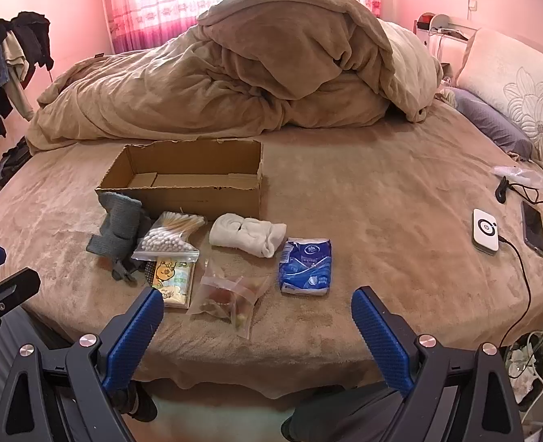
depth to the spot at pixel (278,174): 441 millimetres.
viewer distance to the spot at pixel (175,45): 625 millimetres.
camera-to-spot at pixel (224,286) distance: 250 millimetres.
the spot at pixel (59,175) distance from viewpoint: 474 millimetres.
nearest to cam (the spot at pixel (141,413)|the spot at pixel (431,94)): The spot at pixel (141,413).
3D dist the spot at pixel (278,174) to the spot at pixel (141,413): 706 millimetres.
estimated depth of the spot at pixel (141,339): 82 millimetres.
